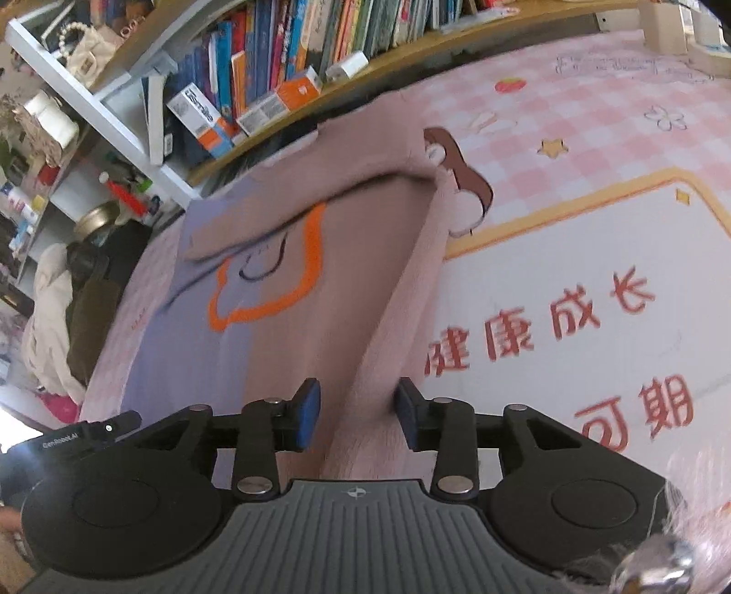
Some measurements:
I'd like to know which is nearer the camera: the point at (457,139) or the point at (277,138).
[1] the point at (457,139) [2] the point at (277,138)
1
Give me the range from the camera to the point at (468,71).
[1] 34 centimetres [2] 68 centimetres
1
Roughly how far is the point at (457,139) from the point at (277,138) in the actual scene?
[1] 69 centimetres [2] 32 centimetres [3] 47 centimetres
3
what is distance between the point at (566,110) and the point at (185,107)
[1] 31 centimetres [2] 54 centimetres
2
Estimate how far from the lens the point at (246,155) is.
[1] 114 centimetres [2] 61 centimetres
2
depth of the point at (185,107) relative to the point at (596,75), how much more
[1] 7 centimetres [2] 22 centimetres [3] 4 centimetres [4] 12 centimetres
2
